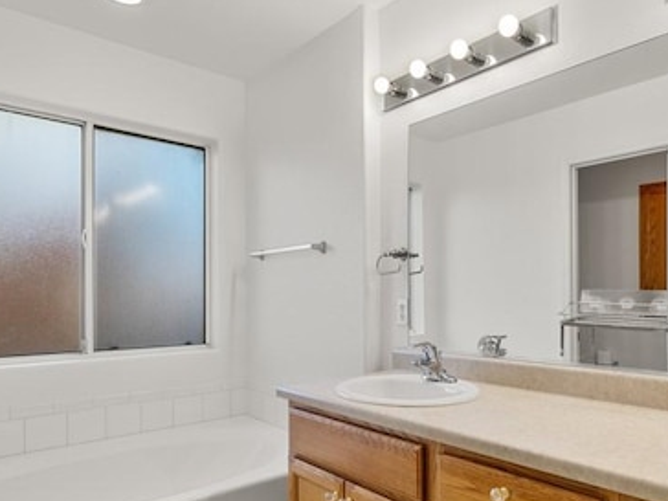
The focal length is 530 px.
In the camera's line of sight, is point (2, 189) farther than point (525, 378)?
Yes

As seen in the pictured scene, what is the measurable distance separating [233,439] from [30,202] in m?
1.45

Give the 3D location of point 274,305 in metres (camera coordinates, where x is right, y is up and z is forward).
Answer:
(-0.29, -0.30, 2.86)

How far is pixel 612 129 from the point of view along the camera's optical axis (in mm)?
1545

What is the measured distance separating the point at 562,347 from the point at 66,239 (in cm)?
233

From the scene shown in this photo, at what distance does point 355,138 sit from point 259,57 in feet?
2.82

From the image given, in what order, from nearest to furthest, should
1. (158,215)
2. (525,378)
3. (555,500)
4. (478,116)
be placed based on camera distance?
1. (555,500)
2. (525,378)
3. (478,116)
4. (158,215)

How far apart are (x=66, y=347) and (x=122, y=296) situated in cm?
35

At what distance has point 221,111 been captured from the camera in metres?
3.15

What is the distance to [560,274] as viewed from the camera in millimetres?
1659

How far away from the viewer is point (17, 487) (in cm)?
230

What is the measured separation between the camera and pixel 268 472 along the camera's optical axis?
2151mm

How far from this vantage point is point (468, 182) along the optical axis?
79.5 inches

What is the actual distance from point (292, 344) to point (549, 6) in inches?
72.1

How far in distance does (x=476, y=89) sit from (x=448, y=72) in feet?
0.45

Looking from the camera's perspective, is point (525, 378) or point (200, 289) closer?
point (525, 378)

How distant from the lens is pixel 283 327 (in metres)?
2.77

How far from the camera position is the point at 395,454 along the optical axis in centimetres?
135

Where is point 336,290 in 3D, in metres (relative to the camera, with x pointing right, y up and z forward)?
(0.02, -0.19, 2.41)

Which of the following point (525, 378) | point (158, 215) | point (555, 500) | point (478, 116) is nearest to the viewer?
point (555, 500)

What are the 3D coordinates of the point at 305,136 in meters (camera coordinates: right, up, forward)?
(-0.12, 0.54, 2.69)

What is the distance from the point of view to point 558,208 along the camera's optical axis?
1683 millimetres

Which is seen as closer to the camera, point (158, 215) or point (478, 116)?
point (478, 116)
